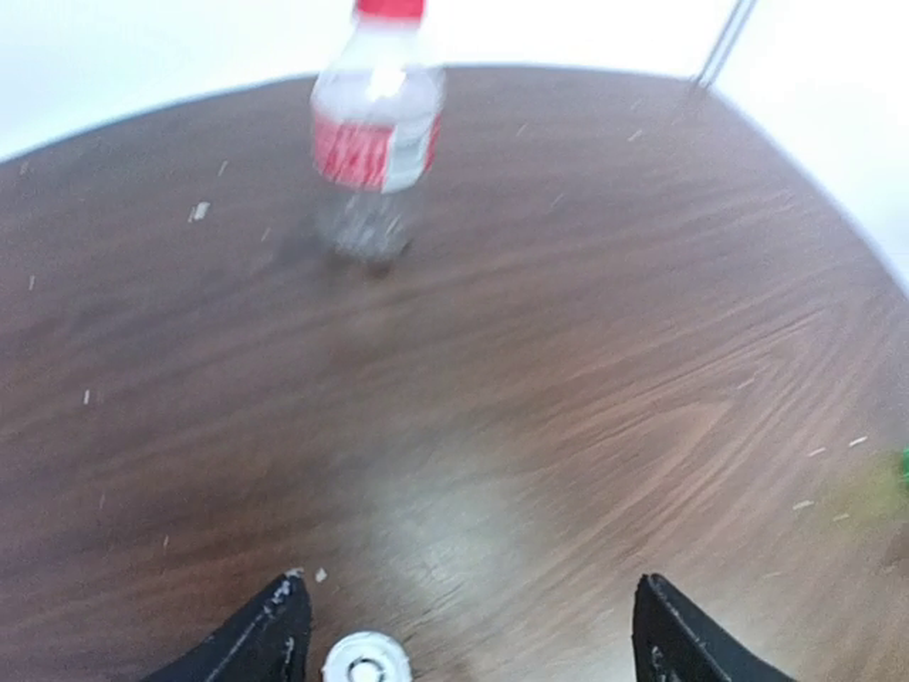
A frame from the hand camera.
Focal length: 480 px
**On which side, left or right, of the fingers is the white cap? Reply in plain English.**
Pretty sure it's left.

**On which side, left or right, of the fingers is the small bottle at <377, 100>? Reply in plain English.**
Pretty sure it's left.

**On which side, left or right, of the fingers is the label? Reply in plain English.**
Pretty sure it's left.

**up/down in my cam frame to face the label
Reply in plain English.**
I'd say up.

**How far in front of the tool tip does the small bottle at <377, 100> sit along the approach axis, ignoring sideways offset? Reply in plain English.**
I'd say 146 mm.

**Ignoring left-right and up-down, how far ahead of the fingers along the gripper's axis is the label? Reply in plain English.**
Looks like 154 mm.

**Does the hand have to go higher or lower in its camera image to point at the small bottle at <377, 100>? Reply in plain English.**
Up, as the camera sees it.

**How far past the fingertips, in the pointing direction, is the white cap? Reply in plain English.**
Something like 27 mm.

